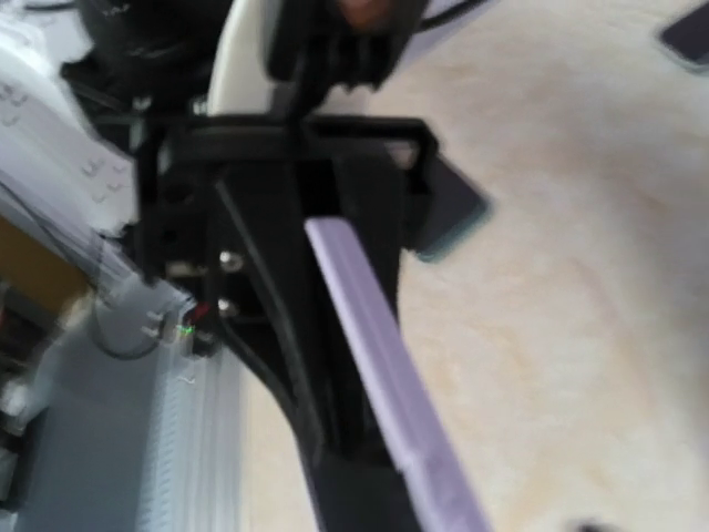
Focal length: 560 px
Is pixel [645, 292] further back in the scene than pixel [255, 441]?

nope

Relative to the camera, is pixel [52, 359] nearer than pixel [680, 256]?

nope

What's the z-distance of pixel [684, 135] from the camera? I need it in inches. Roughly is fine.

The scene depth at pixel [684, 135] is 14 in.

